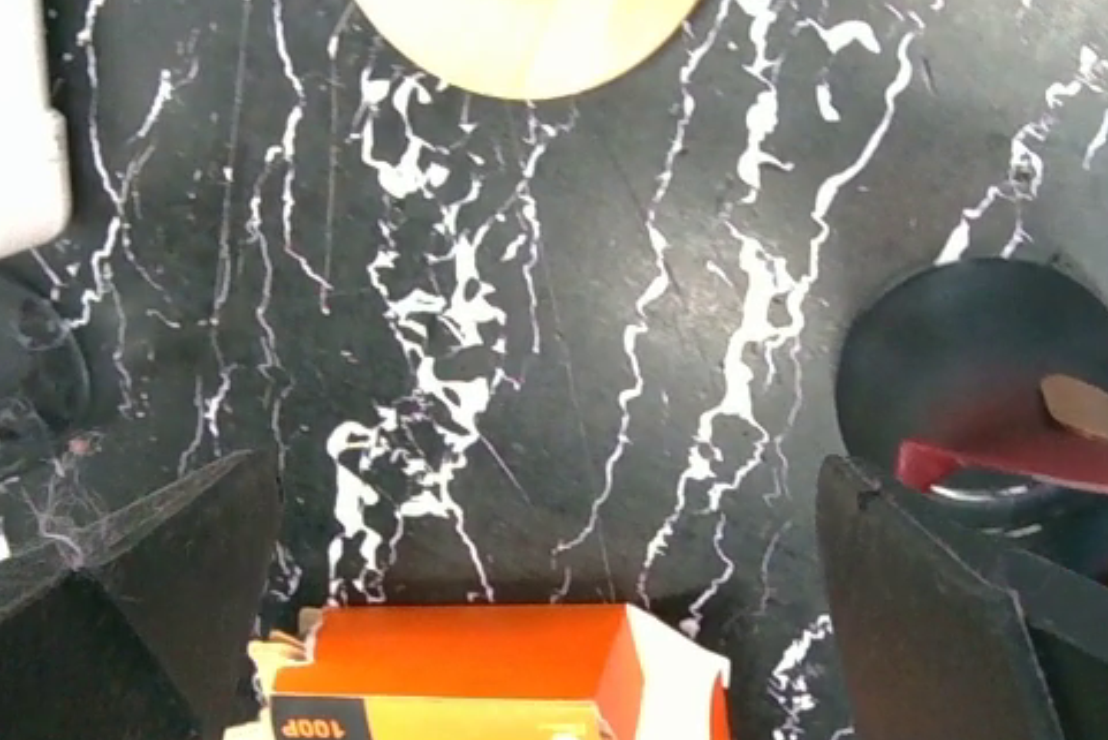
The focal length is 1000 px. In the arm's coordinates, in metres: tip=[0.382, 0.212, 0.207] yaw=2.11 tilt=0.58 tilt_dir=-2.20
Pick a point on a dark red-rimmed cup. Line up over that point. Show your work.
Dark red-rimmed cup: pixel (1042, 439)
Spot straight below the gripper: (707, 215)
Gap right in the image ≈ 0.089 m
Gap up in the image ≈ -0.026 m
Image right, in the arm's axes = (cos(yaw), sin(yaw)) = (cos(2.11), sin(2.11)) = (-0.513, 0.858)
Image up, in the arm's axes = (-sin(yaw), cos(yaw)) = (-0.858, -0.513)
Move = gap right × image right + gap up × image up = 0.089 × (-0.513, 0.858) + (-0.026) × (-0.858, -0.513) = (-0.023, 0.090) m
New position = tip + move = (0.382, 0.212) + (-0.023, 0.090) = (0.359, 0.302) m
Distance to move = √((-0.023)² + 0.090²) = 0.093 m
Lined up before the move (within 0.02 m)? 0.093 ≥ 0.02, so no
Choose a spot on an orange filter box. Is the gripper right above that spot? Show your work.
Orange filter box: pixel (501, 738)
Spot straight below the gripper: (707, 215)
Gap right in the image ≈ -0.061 m
Gap up in the image ≈ -0.179 m
Image right, in the arm's axes = (cos(yaw), sin(yaw)) = (cos(2.11), sin(2.11)) = (-0.513, 0.858)
Image up, in the arm's axes = (-sin(yaw), cos(yaw)) = (-0.858, -0.513)
Move = gap right × image right + gap up × image up = -0.061 × (-0.513, 0.858) + (-0.179) × (-0.858, -0.513) = (0.185, 0.039) m
New position = tip + move = (0.382, 0.212) + (0.185, 0.039) = (0.567, 0.251) m
Distance to move = √(0.185² + 0.039²) = 0.189 m
Lined up (within 0.02 m)? 0.189 ≥ 0.02, so no
